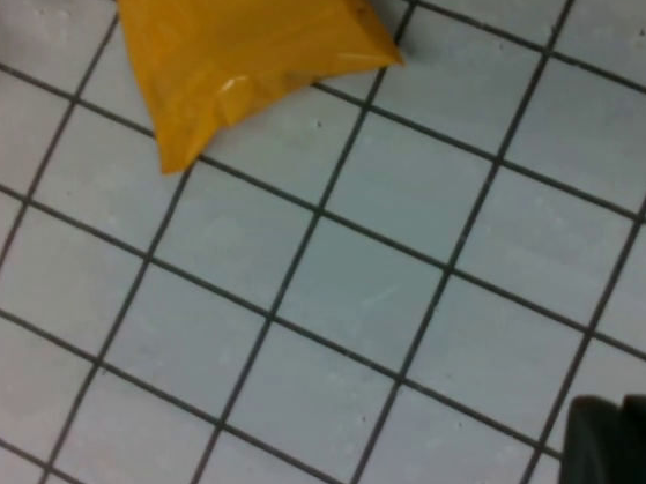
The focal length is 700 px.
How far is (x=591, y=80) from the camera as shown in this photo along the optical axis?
238 millimetres

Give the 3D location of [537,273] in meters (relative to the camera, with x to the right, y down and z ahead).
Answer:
(0.071, 0.010, 0.231)

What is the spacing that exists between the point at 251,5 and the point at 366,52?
40 mm

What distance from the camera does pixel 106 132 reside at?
256mm

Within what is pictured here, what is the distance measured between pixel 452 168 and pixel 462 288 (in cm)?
4.1

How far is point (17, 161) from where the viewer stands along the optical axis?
25.9 cm

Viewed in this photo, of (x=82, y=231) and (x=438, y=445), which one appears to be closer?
(x=438, y=445)

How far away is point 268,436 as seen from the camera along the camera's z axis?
235mm

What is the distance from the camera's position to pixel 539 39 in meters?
0.242

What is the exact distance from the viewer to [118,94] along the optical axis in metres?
0.257

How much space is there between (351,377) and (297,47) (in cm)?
10.9

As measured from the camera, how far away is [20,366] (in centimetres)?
24.9

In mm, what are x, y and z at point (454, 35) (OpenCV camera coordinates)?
(46, -72, 246)

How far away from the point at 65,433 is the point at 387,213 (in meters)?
0.135

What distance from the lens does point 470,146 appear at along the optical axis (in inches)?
9.44

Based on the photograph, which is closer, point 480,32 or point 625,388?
point 625,388

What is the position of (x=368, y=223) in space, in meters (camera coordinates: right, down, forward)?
(0.015, -0.006, 0.240)

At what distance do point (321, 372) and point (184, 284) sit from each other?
5.7 cm

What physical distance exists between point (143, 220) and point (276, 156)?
0.052 meters

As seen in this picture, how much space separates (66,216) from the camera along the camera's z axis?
0.832ft
